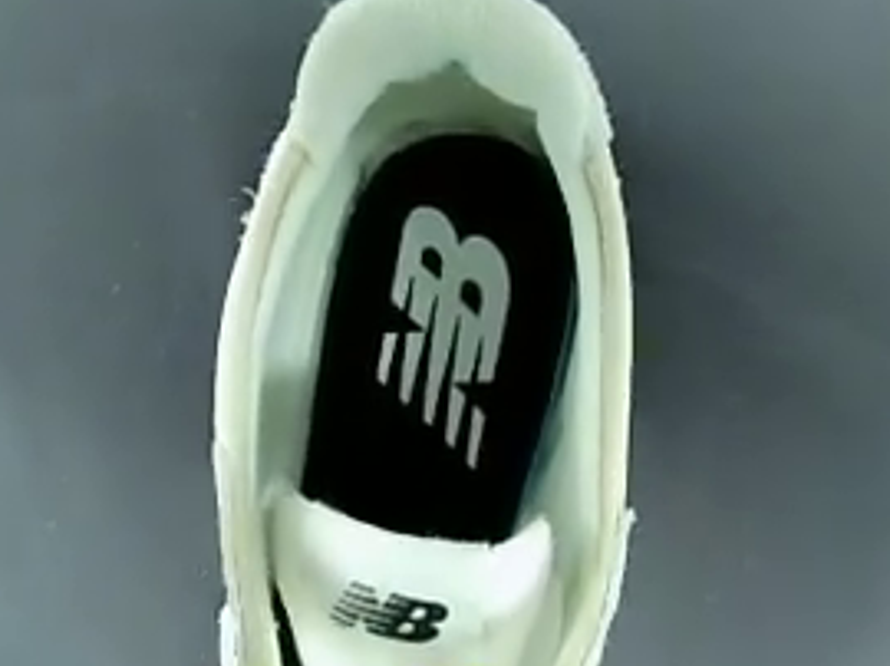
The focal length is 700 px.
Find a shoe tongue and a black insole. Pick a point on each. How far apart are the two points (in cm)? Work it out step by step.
Shoe tongue: at (397, 611), depth ≈ 11.8 cm
Black insole: at (456, 265), depth ≈ 16.3 cm
Difference in the image plane ≈ 7.1 cm
Depth difference = 16.3 − 11.8 = 4.5 cm
Distance = √(difference in the image plane² + depth difference²) = √(7.1² + 4.5²) = 8.4 cm
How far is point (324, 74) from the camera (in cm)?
9.9
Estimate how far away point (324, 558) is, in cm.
12.2
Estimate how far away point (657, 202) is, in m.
0.199
